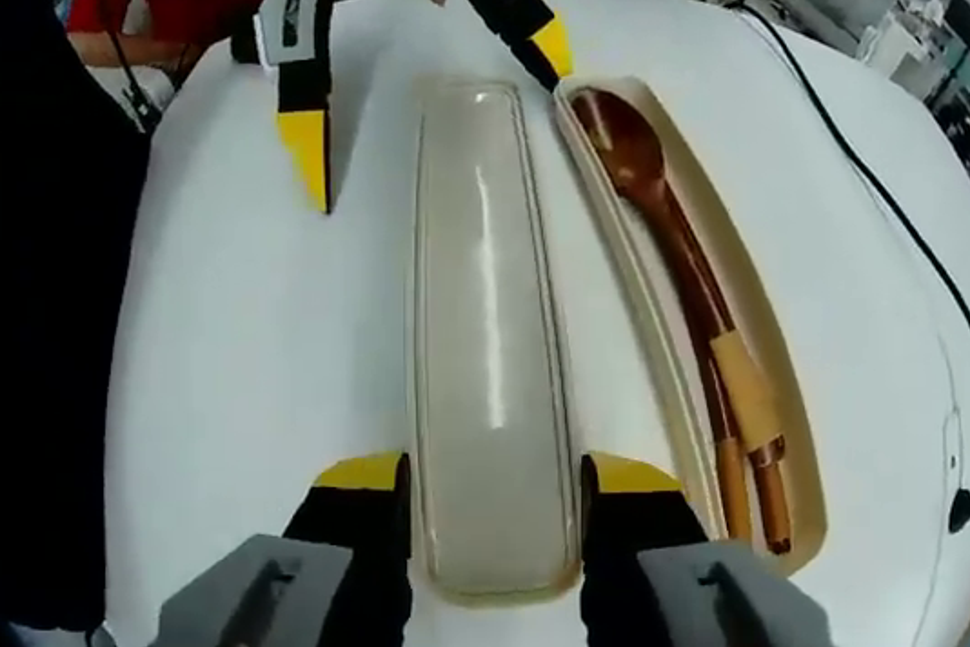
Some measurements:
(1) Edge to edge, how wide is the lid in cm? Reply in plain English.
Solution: Just about 5.2 centimetres.
